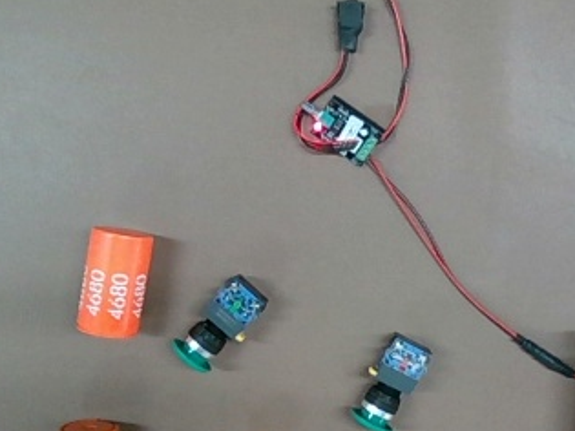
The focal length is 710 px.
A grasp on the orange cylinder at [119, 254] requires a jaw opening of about 5 cm.
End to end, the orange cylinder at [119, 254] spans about 8 cm.
